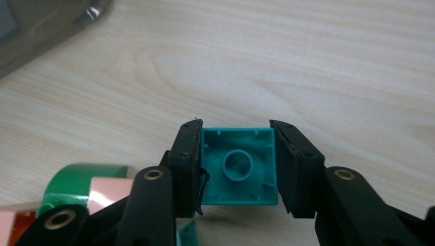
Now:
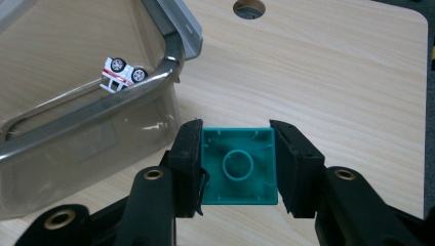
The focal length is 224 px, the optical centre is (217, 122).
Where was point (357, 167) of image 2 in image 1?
[412, 15]
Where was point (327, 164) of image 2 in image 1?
[358, 17]
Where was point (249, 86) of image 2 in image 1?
out of view
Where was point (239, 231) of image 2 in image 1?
hidden
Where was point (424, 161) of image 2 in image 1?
out of view
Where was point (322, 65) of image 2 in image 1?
out of view
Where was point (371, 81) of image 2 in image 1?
out of view
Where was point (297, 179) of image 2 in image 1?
on the gripper
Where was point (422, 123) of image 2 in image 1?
out of view
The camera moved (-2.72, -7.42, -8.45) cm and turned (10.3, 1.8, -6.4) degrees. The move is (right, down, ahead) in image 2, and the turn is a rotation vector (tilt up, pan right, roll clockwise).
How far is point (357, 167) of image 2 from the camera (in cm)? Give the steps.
Same point in image 1: (412, 15)
Lens distortion: small
Without the rotation = (412, 15) rotated by (-10.3, -1.8, 6.4) degrees = (397, 83)
Shift in y = 83 - 167 = -84 px
Pixels from centre = 83 - 122 = -39 px
Depth = (focal length × move down - pixels from centre × move ahead) / shift = (224 × (-7.42) - (-39) × (-8.45)) / (-84) = (-1662.08 - 329.55) / (-84) = -1991.63 / (-84) = 23.7 cm
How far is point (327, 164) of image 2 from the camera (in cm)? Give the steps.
Same point in image 1: (358, 17)
Lens distortion: small
Without the rotation = (358, 17) rotated by (-10.3, -1.8, 6.4) degrees = (348, 78)
Shift in y = 78 - 164 = -86 px
Pixels from centre = 78 - 122 = -44 px
Depth = (focal length × move down - pixels from centre × move ahead) / shift = (224 × (-7.42) - (-44) × (-8.45)) / (-86) = (-1662.08 - 371.8) / (-86) = -2033.88 / (-86) = 23.6 cm
